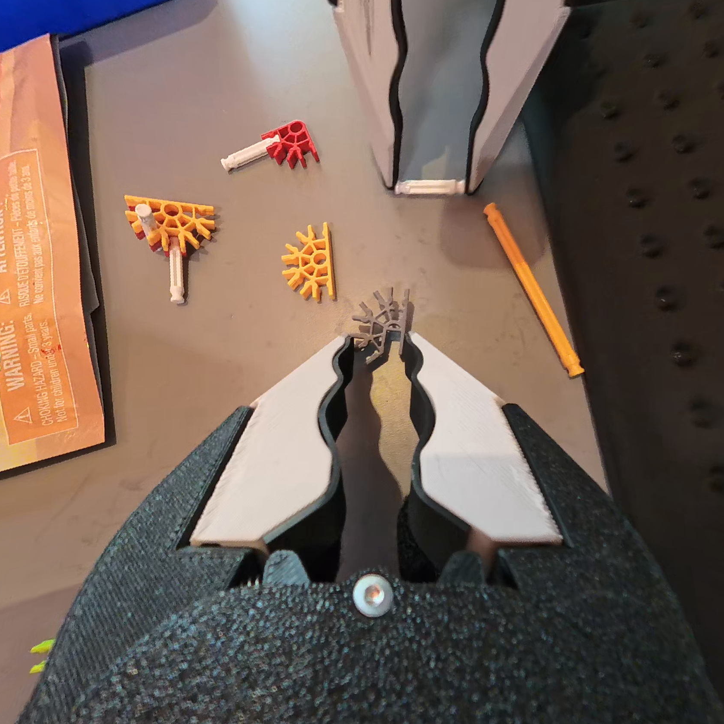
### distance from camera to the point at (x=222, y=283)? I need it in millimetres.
180

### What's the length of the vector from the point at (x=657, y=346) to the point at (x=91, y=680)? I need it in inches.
6.7

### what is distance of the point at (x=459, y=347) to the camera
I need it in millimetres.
154

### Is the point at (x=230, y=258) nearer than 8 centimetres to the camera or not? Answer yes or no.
no

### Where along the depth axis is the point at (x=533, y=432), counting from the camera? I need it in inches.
3.3

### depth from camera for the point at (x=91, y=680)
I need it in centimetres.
4.7

